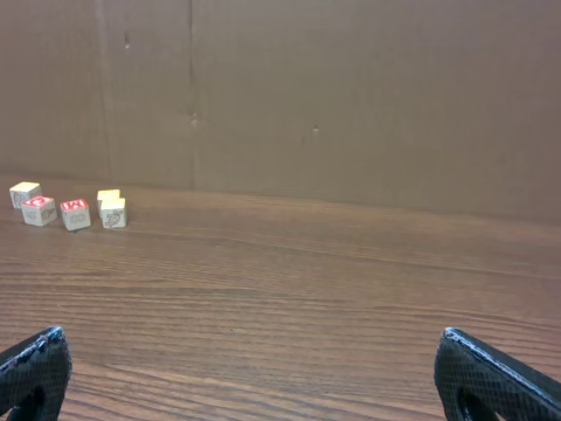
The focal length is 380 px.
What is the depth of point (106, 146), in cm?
63.7
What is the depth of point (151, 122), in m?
0.606
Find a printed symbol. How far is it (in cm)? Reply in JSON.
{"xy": [115, 216], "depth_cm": 51.1}
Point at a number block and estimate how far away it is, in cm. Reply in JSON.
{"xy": [39, 206], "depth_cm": 50.3}
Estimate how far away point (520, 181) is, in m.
0.566
